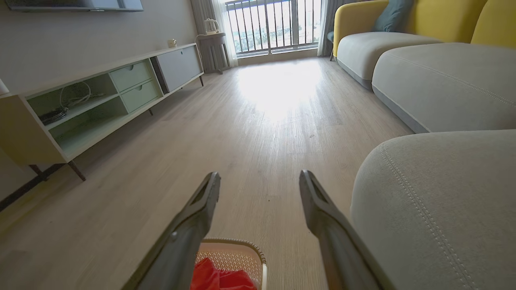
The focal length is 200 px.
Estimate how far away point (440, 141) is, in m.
0.360
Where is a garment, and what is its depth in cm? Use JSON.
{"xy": [210, 279], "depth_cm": 46.7}
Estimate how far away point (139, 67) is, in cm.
149.6
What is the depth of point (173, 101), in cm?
216.6
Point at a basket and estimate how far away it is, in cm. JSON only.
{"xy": [235, 255], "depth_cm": 46.8}
